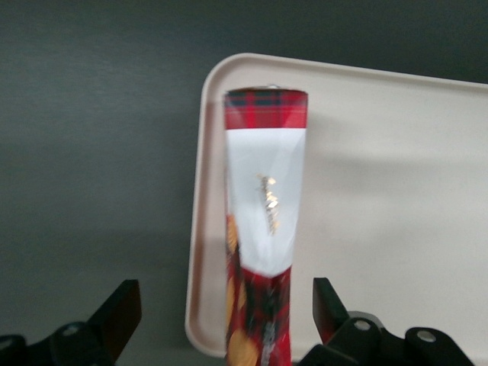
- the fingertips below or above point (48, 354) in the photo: above
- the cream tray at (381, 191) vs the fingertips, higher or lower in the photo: higher
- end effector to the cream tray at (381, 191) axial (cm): 10.3
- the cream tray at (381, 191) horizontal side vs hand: right
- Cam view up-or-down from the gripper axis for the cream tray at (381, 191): up
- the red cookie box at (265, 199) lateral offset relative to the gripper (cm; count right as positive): 2.2
